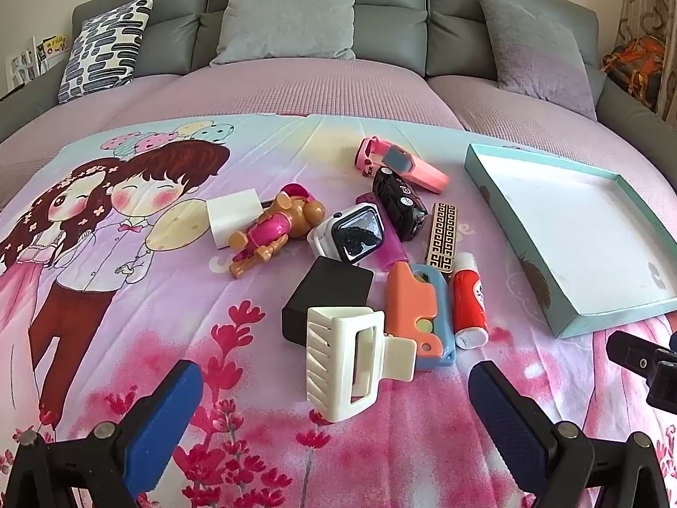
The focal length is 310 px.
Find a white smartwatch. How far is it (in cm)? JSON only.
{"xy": [348, 236], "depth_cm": 19.8}
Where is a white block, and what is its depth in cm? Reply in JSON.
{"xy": [232, 213], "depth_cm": 22.4}
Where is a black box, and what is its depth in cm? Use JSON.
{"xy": [334, 282], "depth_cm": 18.3}
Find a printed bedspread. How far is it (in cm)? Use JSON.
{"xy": [84, 292], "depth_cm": 19.4}
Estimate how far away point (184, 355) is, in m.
0.169
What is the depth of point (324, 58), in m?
0.698
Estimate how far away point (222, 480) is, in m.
0.122
